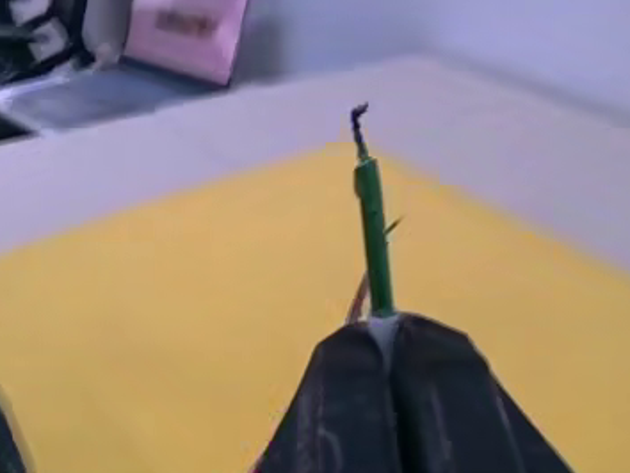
(1) Please report the distance between the lens and the thin candle at (372, 212).
Solution: 10.1 centimetres
(2) Along the viewing direction, how far away is the surface at (383, 461)?
Solution: 6.4 centimetres
(3) Could you check if the surface at (388, 352) is closer to the camera than 10 centimetres? Answer yes or no.
Solution: Yes
(4) How far is the surface at (379, 440) from me, looking through this camera?
Solution: 6.6 centimetres
(5) How much distance separates the camera from the surface at (388, 399)?
Solution: 7.3 centimetres
(6) If I'm looking through this camera, how far away is the surface at (436, 431)?
Solution: 6.7 centimetres
